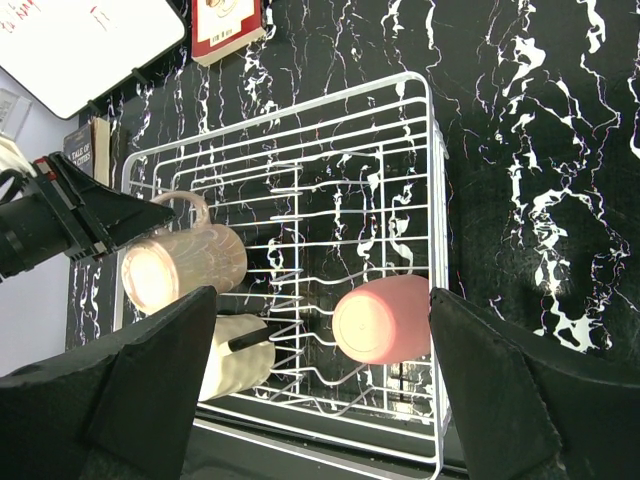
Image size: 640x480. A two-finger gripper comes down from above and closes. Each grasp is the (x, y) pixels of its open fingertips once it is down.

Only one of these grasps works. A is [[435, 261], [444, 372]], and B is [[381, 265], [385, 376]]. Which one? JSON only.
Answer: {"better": "B", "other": "misses"}

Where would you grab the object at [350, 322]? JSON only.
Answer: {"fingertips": [[373, 269], [394, 376]]}

